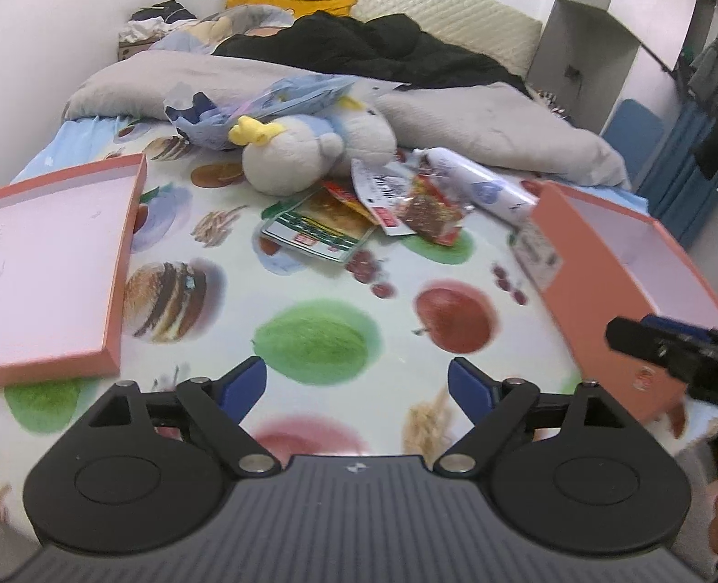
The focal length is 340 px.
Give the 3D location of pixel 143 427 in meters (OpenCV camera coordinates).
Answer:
(-0.051, 0.033, 0.064)

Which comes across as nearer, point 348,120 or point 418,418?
point 418,418

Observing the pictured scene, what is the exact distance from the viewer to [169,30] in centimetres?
105.4

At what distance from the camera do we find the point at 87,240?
288 mm

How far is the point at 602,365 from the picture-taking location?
0.291 meters

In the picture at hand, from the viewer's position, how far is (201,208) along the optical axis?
14.44 inches

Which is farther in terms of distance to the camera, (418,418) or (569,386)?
(569,386)

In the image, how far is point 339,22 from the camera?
0.631 m

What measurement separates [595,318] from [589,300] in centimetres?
2.2

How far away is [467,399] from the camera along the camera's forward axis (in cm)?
11.7

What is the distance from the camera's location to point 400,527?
1.76 inches

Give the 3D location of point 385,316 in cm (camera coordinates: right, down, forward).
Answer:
(2.5, 2.3, 32.0)

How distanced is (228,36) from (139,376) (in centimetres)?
130.2

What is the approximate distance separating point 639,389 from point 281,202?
0.455 meters

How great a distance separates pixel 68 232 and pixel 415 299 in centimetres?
40.9

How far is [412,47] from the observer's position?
2.407 ft

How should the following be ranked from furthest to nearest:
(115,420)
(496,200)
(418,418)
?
(496,200), (418,418), (115,420)

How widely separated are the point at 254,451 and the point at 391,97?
620 mm

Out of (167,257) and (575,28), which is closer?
(167,257)

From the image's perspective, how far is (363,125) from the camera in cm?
40.8

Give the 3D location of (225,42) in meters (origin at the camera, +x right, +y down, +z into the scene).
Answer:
(-0.379, -0.704, 0.720)

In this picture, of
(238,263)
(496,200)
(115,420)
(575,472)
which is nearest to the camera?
(575,472)

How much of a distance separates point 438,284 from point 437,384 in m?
0.126
